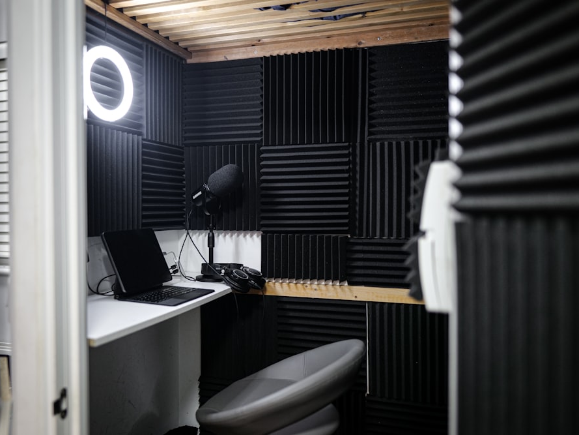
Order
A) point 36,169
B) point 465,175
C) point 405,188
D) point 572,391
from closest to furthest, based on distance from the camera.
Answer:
1. point 572,391
2. point 465,175
3. point 36,169
4. point 405,188

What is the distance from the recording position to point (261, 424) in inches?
58.3

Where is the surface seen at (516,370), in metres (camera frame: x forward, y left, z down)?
(0.72, -0.40, 0.27)

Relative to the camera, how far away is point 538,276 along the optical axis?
2.26ft

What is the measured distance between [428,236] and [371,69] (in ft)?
6.34

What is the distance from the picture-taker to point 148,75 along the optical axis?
2.53 metres

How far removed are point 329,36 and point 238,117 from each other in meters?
0.79

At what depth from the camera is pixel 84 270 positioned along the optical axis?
3.82 feet

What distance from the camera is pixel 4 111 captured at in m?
2.06

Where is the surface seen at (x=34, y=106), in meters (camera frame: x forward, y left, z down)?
(1.06, 0.67, -0.29)

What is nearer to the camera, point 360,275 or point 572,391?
point 572,391

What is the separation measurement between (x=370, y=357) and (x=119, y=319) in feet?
5.04

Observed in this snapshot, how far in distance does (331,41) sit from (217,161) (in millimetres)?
1089

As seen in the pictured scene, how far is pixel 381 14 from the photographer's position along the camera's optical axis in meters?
2.28

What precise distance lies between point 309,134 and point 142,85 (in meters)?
1.08

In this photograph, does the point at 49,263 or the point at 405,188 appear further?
the point at 405,188

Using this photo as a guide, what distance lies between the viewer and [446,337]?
7.76 feet

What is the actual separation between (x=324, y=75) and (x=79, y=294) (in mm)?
1989

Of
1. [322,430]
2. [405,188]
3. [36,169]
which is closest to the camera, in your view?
[36,169]

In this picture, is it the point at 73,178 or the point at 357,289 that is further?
the point at 357,289

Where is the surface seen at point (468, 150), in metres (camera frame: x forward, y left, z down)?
(0.80, -0.35, -0.13)

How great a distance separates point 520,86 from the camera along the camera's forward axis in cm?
72

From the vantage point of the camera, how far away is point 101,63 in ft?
7.07
